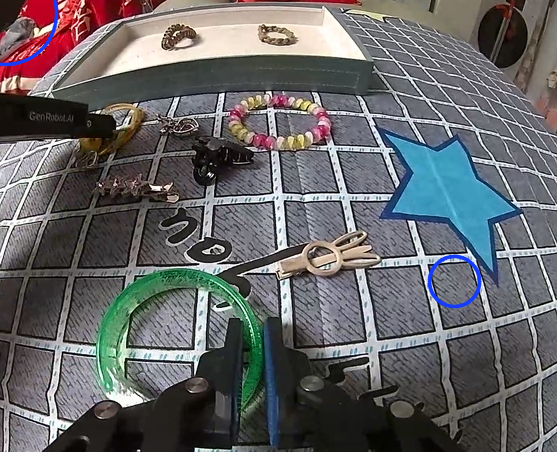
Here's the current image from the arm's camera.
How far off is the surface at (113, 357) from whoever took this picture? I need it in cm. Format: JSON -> {"result_cm": 10.9}
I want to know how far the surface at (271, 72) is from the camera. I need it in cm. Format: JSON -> {"result_cm": 21.7}
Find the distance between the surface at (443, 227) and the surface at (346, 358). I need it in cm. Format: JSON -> {"result_cm": 10.2}
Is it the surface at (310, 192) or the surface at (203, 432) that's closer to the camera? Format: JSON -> {"result": "surface at (203, 432)"}
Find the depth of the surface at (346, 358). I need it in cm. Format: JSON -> {"result_cm": 11.9}
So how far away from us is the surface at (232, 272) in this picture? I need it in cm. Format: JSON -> {"result_cm": 14.0}
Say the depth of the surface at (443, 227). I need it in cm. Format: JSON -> {"result_cm": 16.3}
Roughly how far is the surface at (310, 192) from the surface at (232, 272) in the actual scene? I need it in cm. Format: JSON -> {"result_cm": 6.6}
